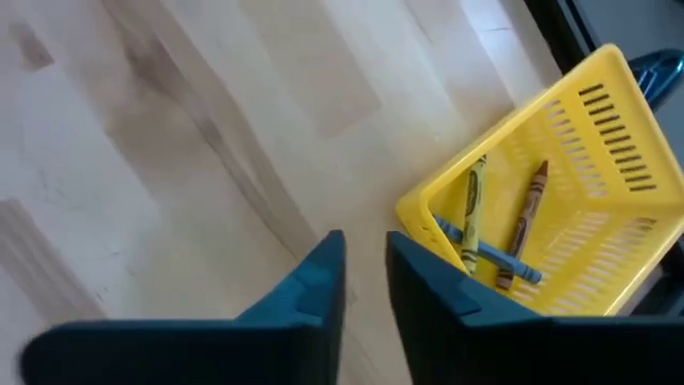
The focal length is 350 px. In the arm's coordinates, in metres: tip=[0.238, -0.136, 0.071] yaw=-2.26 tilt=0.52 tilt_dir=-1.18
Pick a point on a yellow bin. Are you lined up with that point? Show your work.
Yellow bin: pixel (606, 228)
Where the gripper would land: (319, 239)
Gap right in the picture: about 0.182 m
Gap up in the picture: about 0.007 m
Picture right, in the arm's axes = (cos(yaw), sin(yaw)) = (cos(-2.26), sin(-2.26)) = (-0.636, -0.772)
Picture up, in the arm's axes = (-sin(yaw), cos(yaw)) = (0.772, -0.636)
Move = gap right * picture right + gap up * picture up = 0.182 * (-0.636, -0.772) + 0.007 * (0.772, -0.636) = (-0.110, -0.145) m
New position = tip + move = (0.238, -0.136) + (-0.110, -0.145) = (0.128, -0.281) m
Distance to move = sqrt((-0.110)^2 + (-0.145)^2) = 0.182 m
Lined up (within 0.02 m)? 0.182 >= 0.02, so no
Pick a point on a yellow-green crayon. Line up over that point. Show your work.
Yellow-green crayon: pixel (471, 234)
Where the gripper would land: (319, 239)
Gap right in the picture: about 0.083 m
Gap up in the picture: about 0.003 m
Picture right, in the arm's axes = (cos(yaw), sin(yaw)) = (cos(-2.26), sin(-2.26)) = (-0.636, -0.772)
Picture up, in the arm's axes = (-sin(yaw), cos(yaw)) = (0.772, -0.636)
Move = gap right * picture right + gap up * picture up = 0.083 * (-0.636, -0.772) + 0.003 * (0.772, -0.636) = (-0.050, -0.066) m
New position = tip + move = (0.238, -0.136) + (-0.050, -0.066) = (0.188, -0.202) m
Distance to move = sqrt((-0.050)^2 + (-0.066)^2) = 0.083 m
Already lined up (within 0.02 m)? 0.083 >= 0.02, so no
